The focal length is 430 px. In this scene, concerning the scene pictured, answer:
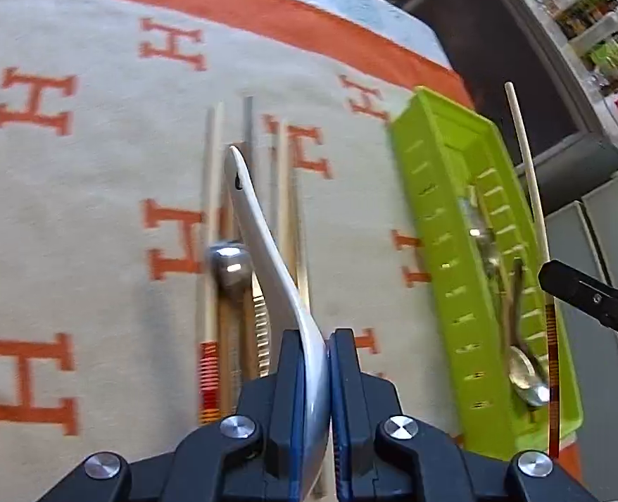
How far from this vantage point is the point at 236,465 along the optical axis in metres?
0.07

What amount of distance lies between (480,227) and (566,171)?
0.48 meters

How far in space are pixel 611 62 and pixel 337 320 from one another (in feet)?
2.90

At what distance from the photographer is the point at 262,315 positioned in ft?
0.73

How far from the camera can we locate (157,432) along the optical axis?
0.17 m

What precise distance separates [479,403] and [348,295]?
0.388 ft

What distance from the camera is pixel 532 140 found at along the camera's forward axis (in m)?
0.72

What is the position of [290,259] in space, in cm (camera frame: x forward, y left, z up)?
(25.0, 1.1, -0.5)

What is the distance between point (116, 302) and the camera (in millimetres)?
186

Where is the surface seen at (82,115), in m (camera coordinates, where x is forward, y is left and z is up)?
(0.209, 0.127, 0.075)

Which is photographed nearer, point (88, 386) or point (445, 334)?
point (88, 386)

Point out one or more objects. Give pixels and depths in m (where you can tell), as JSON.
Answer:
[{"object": "chopstick", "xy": [528, 165]}, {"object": "metal spoon", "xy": [230, 265], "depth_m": 0.216}, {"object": "tray", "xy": [445, 151]}, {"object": "chopsticks", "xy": [282, 207], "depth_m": 0.262}, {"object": "white ceramic spoon", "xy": [265, 250], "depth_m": 0.139}]

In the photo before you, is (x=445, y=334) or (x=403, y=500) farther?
(x=445, y=334)

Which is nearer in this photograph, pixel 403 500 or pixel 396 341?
pixel 403 500

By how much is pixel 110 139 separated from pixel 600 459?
825 mm

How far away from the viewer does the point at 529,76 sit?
718mm

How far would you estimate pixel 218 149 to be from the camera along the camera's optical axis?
252 mm

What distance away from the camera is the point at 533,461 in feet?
0.21
